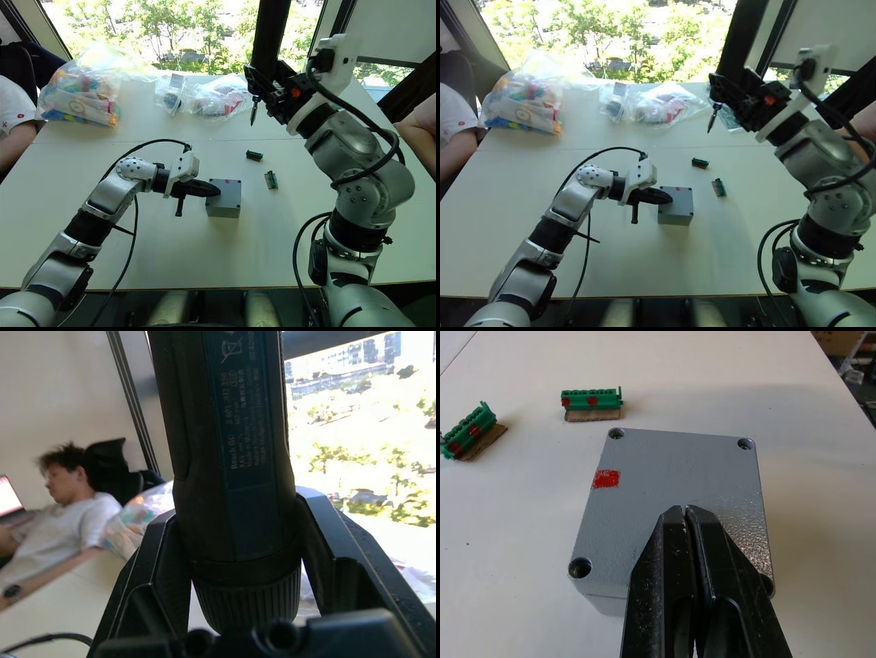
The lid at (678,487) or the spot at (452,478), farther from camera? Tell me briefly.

The spot at (452,478) is further away.

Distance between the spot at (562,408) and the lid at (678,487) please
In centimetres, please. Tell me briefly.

I get 15.8 centimeters.

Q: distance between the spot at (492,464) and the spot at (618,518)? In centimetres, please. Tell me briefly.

That's roughly 13.4 centimeters.

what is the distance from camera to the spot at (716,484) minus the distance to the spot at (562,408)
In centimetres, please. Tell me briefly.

Just about -11.0 centimeters.

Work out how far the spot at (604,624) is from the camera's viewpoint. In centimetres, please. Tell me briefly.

Its depth is about 12.9 centimeters.

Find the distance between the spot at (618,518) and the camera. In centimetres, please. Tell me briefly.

10.6 centimeters, roughly.

